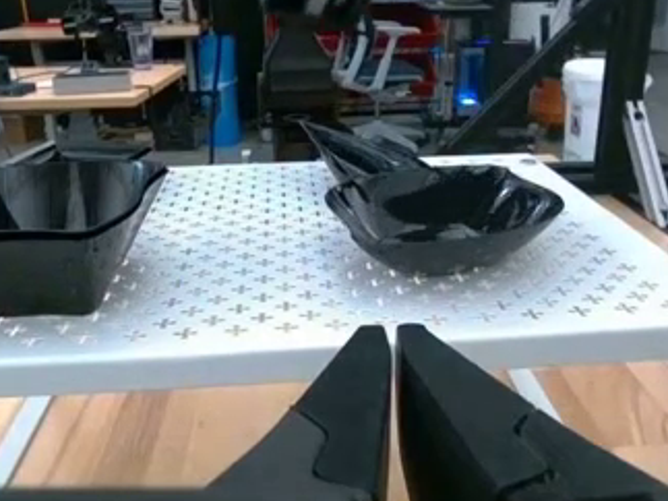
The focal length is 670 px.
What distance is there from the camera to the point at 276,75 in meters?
0.698

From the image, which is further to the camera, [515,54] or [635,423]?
[515,54]

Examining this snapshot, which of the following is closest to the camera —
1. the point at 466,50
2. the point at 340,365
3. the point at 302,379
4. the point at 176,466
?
the point at 340,365

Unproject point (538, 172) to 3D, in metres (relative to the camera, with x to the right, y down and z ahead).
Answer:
(0.111, -0.042, 0.362)

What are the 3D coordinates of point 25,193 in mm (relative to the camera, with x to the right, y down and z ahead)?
(-127, -23, 275)

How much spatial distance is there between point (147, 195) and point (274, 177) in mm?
144

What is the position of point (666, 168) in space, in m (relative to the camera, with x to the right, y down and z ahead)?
(0.395, -0.097, 0.789)

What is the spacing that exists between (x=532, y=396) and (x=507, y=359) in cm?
20.1

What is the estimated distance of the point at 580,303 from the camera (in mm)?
229

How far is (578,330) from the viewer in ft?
0.701

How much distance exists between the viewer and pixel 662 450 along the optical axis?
0.359 meters

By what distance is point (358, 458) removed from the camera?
0.210 feet

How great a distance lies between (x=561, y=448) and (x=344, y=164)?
11.15 inches

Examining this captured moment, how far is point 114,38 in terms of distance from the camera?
243.9 centimetres

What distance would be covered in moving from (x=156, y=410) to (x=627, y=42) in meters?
0.612

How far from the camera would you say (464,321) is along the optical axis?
21.8cm

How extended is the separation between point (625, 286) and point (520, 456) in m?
0.194

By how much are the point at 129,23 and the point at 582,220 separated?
2498 mm

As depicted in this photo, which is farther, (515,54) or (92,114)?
(515,54)

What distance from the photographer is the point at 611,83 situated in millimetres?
735

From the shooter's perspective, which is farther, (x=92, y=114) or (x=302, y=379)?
(x=92, y=114)

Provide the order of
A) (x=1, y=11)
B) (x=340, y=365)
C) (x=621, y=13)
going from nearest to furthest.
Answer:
1. (x=340, y=365)
2. (x=621, y=13)
3. (x=1, y=11)

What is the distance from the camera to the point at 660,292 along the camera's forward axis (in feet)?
0.765
